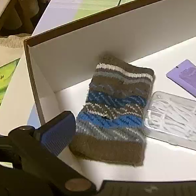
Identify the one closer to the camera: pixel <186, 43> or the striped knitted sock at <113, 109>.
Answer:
The striped knitted sock at <113, 109>.
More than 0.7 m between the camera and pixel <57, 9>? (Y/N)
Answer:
N
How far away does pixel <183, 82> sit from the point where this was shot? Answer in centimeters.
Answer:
Its depth is about 33.4 cm.
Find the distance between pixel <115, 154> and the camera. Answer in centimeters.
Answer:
Looks like 28.8 cm.
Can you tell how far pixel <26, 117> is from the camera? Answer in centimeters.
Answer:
Around 36.2 cm.
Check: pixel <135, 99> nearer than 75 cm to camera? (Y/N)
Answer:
Y
